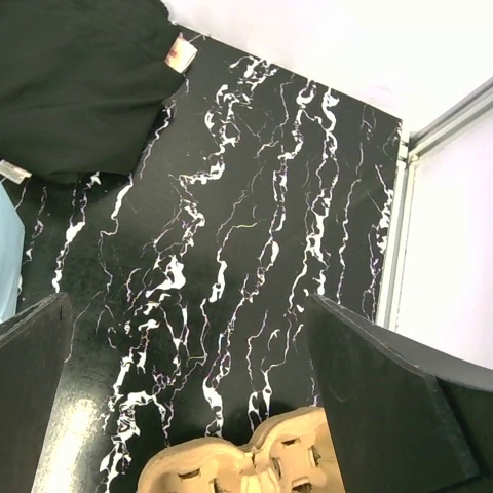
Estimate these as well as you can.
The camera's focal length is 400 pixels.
Query: Relative to my gripper, is the black cloth located at (53,82) on the left or the right?
Result: left
